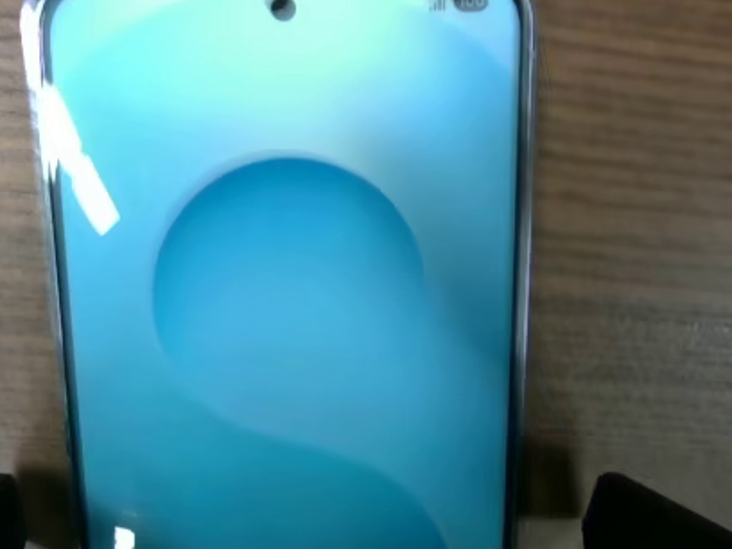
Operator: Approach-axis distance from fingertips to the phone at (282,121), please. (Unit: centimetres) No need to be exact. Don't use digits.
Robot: two centimetres
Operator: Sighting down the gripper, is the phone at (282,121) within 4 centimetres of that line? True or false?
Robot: false
